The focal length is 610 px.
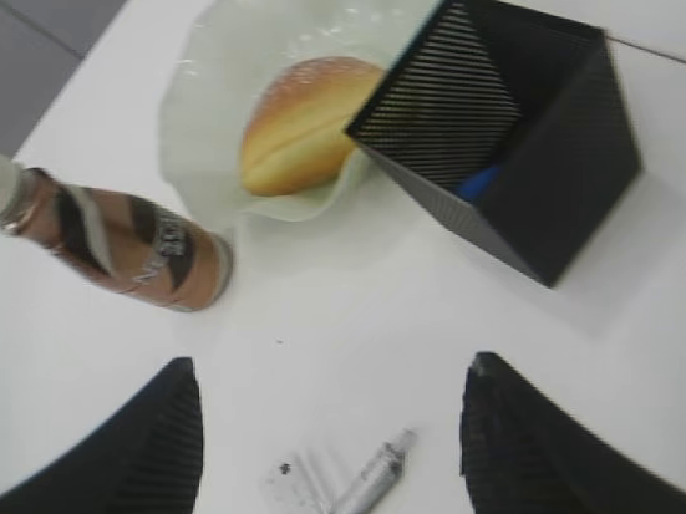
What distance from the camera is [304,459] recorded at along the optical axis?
1.083 ft

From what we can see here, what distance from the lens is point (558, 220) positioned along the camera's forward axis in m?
0.269

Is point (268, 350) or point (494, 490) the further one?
point (268, 350)

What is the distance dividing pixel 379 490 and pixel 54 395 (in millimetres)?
290

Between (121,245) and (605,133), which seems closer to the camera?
(605,133)

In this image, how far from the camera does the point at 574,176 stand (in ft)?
0.845

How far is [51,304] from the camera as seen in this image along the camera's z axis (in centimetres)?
50.9

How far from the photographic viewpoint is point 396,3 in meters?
0.378

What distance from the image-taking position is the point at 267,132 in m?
0.344

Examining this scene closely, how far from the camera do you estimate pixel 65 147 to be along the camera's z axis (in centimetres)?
58.6

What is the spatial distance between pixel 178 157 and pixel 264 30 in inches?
4.35

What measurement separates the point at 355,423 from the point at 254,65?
10.60 inches

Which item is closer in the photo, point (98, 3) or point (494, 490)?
point (494, 490)

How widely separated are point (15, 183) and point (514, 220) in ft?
0.781

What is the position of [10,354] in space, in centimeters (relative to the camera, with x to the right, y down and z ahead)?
(-28.2, 8.2, 52.0)

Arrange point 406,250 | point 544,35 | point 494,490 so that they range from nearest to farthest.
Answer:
point 494,490 → point 544,35 → point 406,250

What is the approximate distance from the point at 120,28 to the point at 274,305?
0.386 m

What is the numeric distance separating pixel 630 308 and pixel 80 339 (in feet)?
1.274

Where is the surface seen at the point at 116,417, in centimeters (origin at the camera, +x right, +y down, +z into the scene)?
(-3.4, 2.4, 9.3)

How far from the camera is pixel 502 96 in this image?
0.305 m

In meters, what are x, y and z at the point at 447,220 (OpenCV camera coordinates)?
(0.051, -0.018, 0.297)

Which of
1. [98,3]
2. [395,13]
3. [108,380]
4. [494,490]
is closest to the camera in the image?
[494,490]

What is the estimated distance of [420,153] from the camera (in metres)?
0.299
